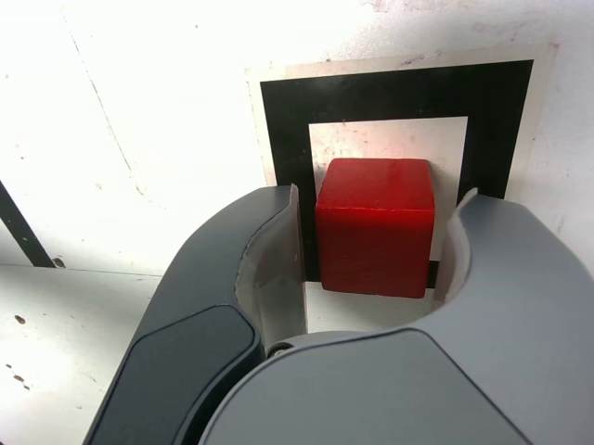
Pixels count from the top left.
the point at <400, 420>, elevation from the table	5 in
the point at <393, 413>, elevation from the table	5 in
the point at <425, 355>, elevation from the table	4 in
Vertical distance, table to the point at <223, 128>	0 in
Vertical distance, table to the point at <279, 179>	0 in
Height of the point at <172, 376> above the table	4 in
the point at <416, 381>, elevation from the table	4 in
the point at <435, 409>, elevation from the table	5 in
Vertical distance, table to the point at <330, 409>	5 in
